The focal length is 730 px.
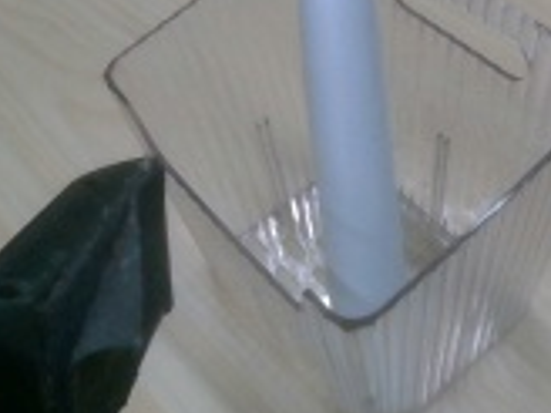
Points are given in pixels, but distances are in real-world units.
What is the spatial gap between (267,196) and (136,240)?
0.199 meters

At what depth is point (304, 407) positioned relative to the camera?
9.96 inches

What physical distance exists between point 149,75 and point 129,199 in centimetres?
13.4

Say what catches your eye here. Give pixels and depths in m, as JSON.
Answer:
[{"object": "smooth tapered toothbrush", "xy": [341, 85], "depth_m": 0.209}]

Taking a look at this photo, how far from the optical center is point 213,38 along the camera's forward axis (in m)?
0.223

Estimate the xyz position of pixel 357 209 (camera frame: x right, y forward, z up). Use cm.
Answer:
(2.5, 21.4, -0.1)

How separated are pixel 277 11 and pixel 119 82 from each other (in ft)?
0.186

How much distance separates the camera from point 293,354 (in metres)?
0.238

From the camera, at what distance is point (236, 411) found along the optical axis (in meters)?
0.256

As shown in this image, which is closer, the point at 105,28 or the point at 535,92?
the point at 535,92

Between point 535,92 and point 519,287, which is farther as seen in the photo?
point 519,287

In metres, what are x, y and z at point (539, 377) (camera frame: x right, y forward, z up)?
(0.090, 0.245, -0.058)

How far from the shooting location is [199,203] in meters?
0.201

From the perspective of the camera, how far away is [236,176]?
0.270m

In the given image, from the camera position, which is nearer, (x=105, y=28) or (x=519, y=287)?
(x=519, y=287)

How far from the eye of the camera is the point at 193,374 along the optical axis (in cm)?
26.6

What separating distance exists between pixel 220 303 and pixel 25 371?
213 mm

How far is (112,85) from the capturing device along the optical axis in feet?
0.661
